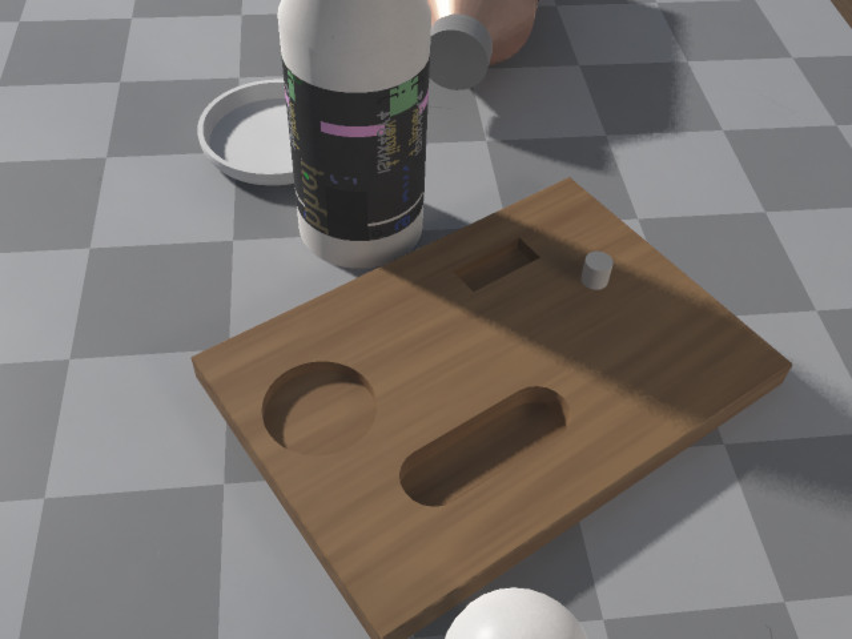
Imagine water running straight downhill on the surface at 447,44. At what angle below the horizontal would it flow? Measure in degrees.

90 degrees

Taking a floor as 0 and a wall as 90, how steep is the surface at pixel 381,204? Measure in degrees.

90 degrees

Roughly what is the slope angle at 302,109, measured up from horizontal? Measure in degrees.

90 degrees

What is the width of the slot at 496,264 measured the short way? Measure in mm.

13 millimeters

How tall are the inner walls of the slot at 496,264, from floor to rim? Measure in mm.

6 millimeters

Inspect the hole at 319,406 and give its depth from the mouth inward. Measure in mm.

5 millimeters

